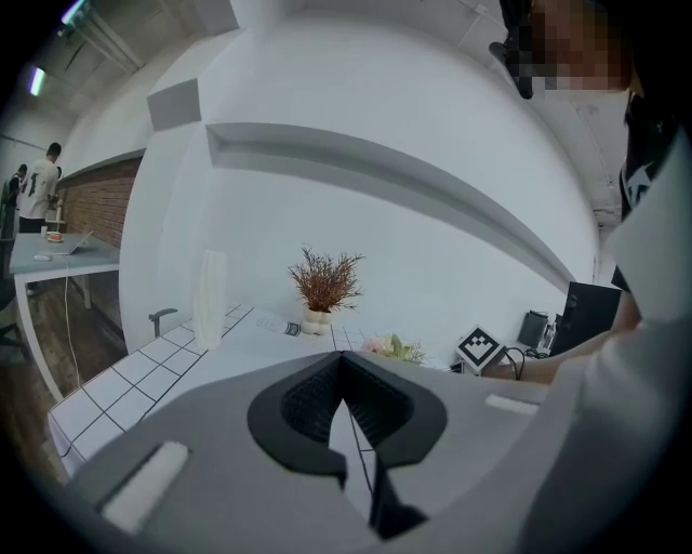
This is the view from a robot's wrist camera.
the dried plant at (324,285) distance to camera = 48.2 centimeters
